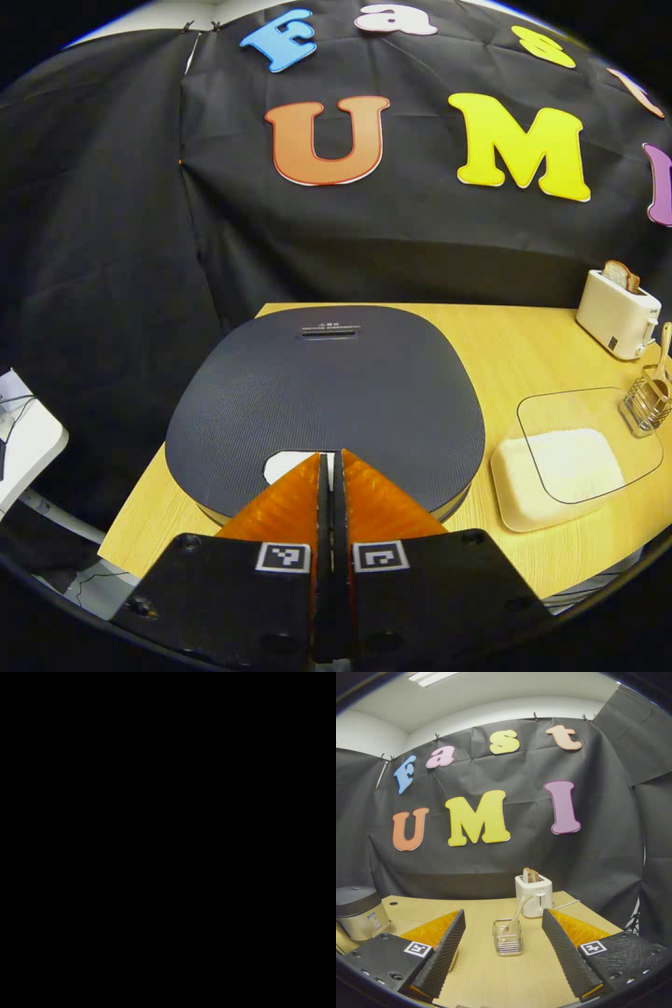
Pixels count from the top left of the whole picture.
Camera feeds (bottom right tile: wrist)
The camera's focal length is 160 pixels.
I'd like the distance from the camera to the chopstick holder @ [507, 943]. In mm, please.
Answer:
287 millimetres
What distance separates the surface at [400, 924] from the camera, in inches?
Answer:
18 inches
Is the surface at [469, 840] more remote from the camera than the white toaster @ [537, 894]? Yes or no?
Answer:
yes
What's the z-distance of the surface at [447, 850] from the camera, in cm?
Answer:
85 centimetres
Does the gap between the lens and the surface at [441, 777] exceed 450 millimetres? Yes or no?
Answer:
yes
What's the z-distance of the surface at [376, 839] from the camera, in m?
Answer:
0.93 metres
